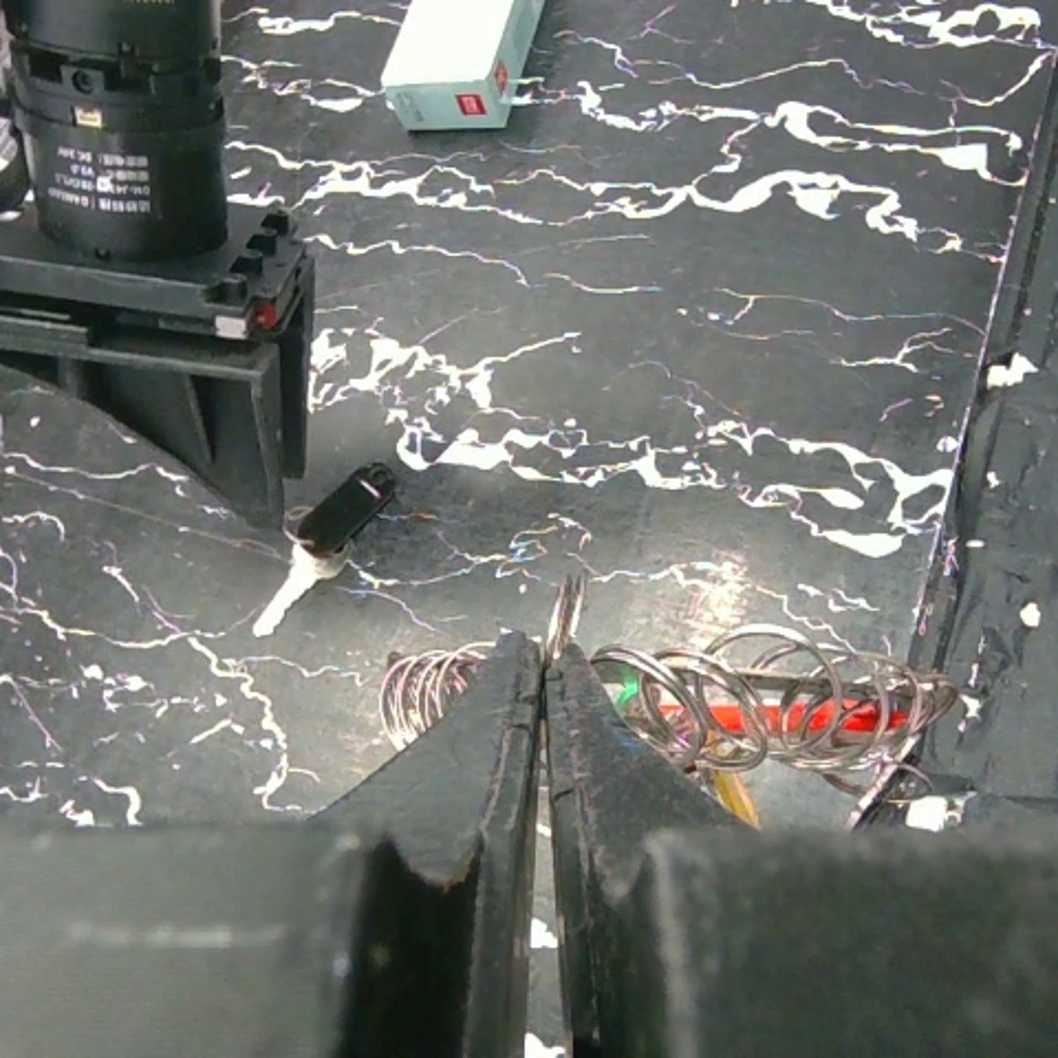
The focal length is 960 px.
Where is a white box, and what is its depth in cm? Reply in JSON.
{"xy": [439, 82], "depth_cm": 44.8}
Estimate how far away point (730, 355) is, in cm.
37.9
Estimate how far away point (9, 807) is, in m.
0.38
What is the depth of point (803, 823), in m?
0.30
